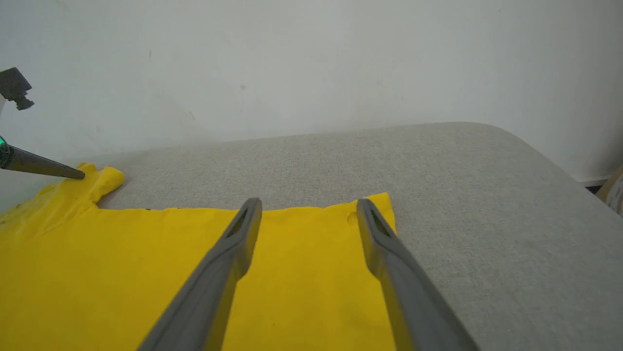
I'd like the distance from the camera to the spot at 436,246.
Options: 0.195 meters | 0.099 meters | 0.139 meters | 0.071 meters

0.195 meters

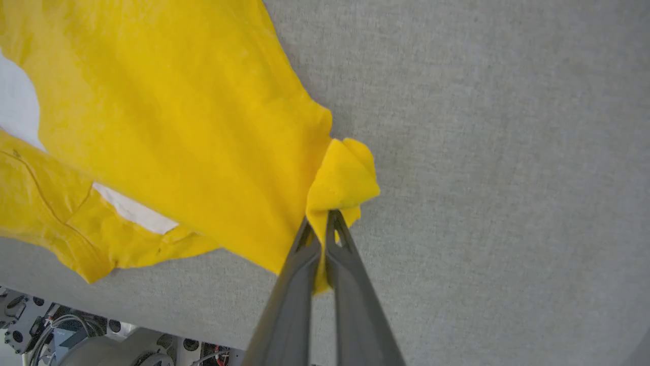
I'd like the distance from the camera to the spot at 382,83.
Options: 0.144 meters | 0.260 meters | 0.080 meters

0.144 meters

